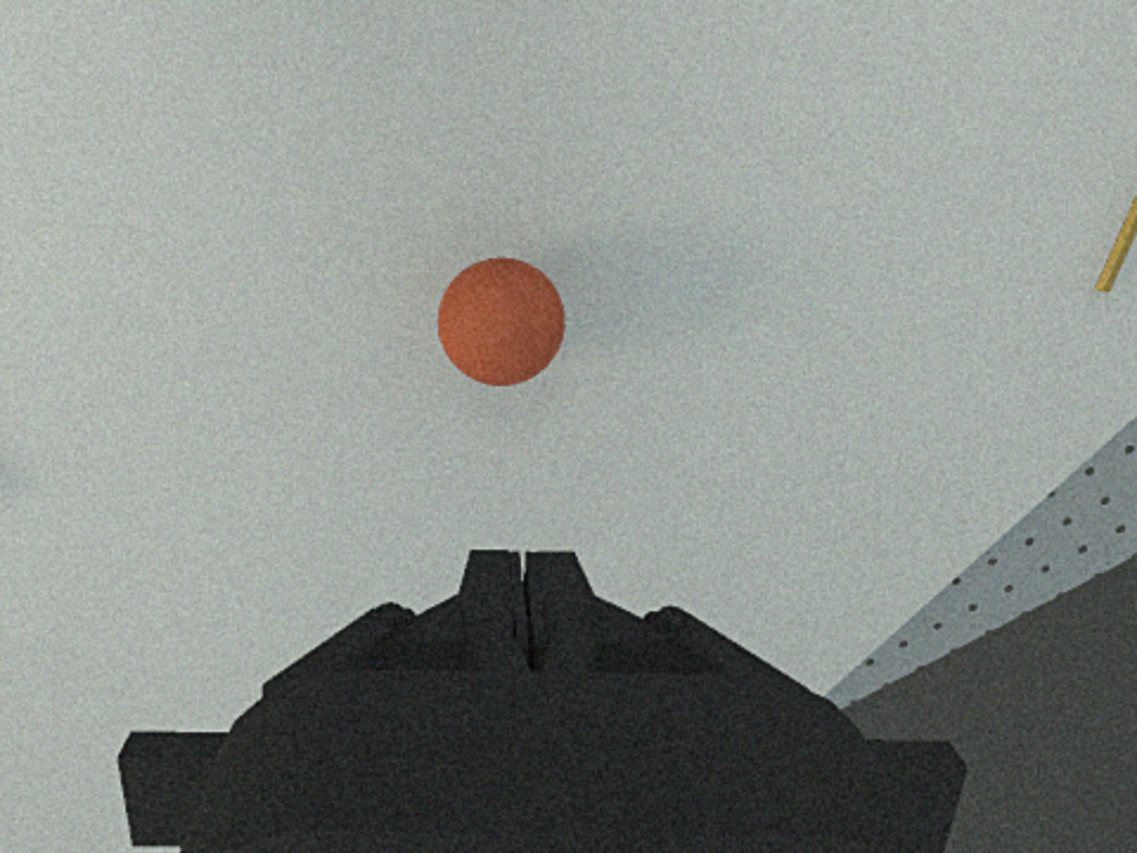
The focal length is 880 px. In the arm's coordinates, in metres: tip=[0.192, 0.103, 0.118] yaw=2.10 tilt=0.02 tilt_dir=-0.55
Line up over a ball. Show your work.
Ball: at (500, 321)
Going straight down, the gripper lands at: (510, 385)
Error right in the picture ≈ -0.004 m
Error up in the picture ≈ 0.023 m
Picture right, in the arm's axes = (cos(yaw), sin(yaw)) = (cos(2.10), sin(2.10)) = (-0.505, 0.863)
Picture up, in the arm's axes = (-sin(yaw), cos(yaw)) = (-0.863, -0.505)
Move = error right × picture right + error up × picture up = -0.004 × (-0.505, 0.863) + 0.023 × (-0.863, -0.505) = (-0.018, -0.015) m
Goal = tip + move = (0.192, 0.103) + (-0.018, -0.015) = (0.174, 0.088) m
Length of the move = √((-0.018)² + (-0.015)²) = 0.023 m
Lined up to begin with (within 0.02 m)? 0.023 ≥ 0.02, so no
